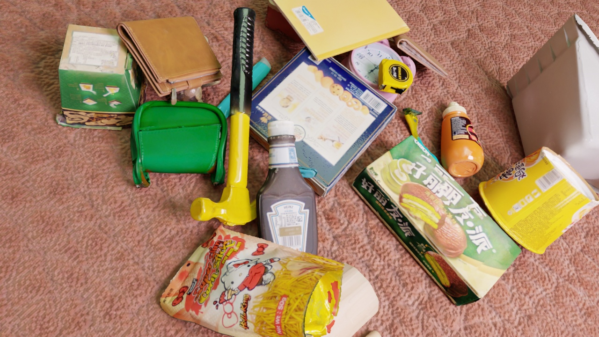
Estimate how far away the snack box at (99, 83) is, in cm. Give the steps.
Opposite edges: (99, 27), (99, 128)
Real size ~ 14.0 cm
Size in the image = 128 - 27 = 101 px
Focal length ~ 430 px
Distance from the camera = focal length * real size / size in the image = 430 * 14.0 / 101 = 59.6 cm
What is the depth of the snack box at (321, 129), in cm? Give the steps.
Opposite edges: (271, 76), (361, 154)
Real size ~ 18.5 cm
Size in the image = sqrt((361 - 271)**2 + (154 - 76)**2) = 119 px
Distance from the camera = focal length * real size / size in the image = 430 * 18.5 / 119 = 66.8 cm
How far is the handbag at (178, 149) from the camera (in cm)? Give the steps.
Opposite edges: (130, 142), (226, 142)
Real size ~ 13.5 cm
Size in the image = 226 - 130 = 96 px
Distance from the camera = focal length * real size / size in the image = 430 * 13.5 / 96 = 60.5 cm
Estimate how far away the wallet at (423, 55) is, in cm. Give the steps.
Opposite edges: (395, 36), (446, 77)
Real size ~ 12.0 cm
Size in the image = sqrt((446 - 395)**2 + (77 - 36)**2) = 65 px
Distance from the camera = focal length * real size / size in the image = 430 * 12.0 / 65 = 79.4 cm
